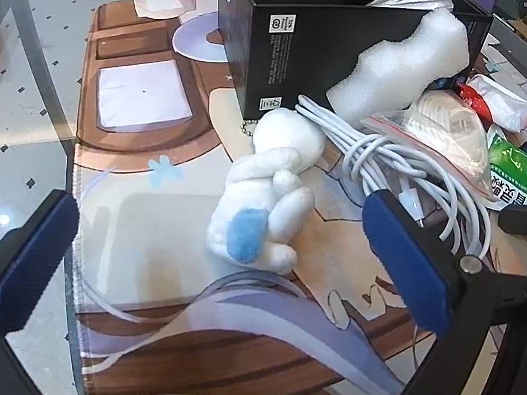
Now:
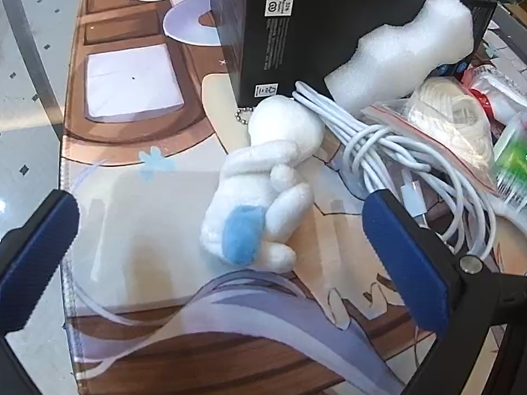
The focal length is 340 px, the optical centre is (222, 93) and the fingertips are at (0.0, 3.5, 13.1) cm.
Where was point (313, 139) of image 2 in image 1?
[314, 148]
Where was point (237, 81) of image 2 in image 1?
[243, 95]
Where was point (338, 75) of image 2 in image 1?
[339, 89]
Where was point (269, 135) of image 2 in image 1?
[273, 142]
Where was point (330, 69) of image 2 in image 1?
[332, 83]
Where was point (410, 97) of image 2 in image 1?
[408, 109]
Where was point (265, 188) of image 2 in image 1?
[269, 192]
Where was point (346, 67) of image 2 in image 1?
[346, 81]
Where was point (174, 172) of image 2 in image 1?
[182, 179]
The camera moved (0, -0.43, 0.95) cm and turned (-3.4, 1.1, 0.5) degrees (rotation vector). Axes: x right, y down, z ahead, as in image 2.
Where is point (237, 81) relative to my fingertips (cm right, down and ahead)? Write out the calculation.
In image 1: (243, 95)
Lens distortion: small
Corrected for the turn = (243, 95) rotated by (3.4, -1.1, -0.5) degrees = (236, 75)
Shift in y = 75 − 81 = -6 px, too small to triangulate
Depth by eye ≈ 18.5 cm
Right of the camera = (x − centre x) × depth / focal length = (237 − 222) × 18.5 / 340 = 0.8 cm
Down from the camera = (y − centre y) × depth / focal length = (81 − 93) × 18.5 / 340 = -0.7 cm
Offset = (right, down, depth) − fingertips = (0.8, -0.7, 18.5) − (0.0, 3.5, 13.1) = (0.8, -4.2, 5.4) cm
Between the fingers? no
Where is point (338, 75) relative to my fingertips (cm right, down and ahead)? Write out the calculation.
In image 1: (339, 89)
Lens distortion: small
Corrected for the turn = (339, 89) rotated by (3.4, -1.1, -0.5) degrees = (332, 68)
Shift in y = 68 − 75 = -7 px, too small to triangulate
Depth by eye ≈ 17.5 cm
Right of the camera ≈ 6.2 cm
Down from the camera ≈ -1.0 cm
Offset = (right, down, depth) − fingertips = (6.2, -1.0, 17.5) − (0.0, 3.5, 13.1) = (6.2, -4.5, 4.4) cm
Between the fingers? no
